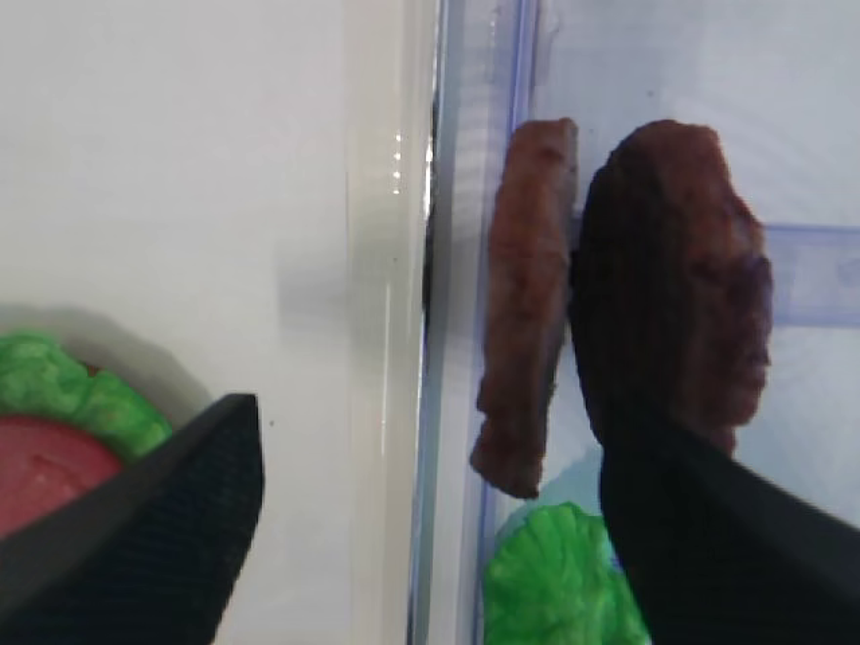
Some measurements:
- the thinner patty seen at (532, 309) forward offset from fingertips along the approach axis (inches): 0.5
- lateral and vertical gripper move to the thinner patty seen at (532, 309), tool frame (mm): right by 20 and up by 21
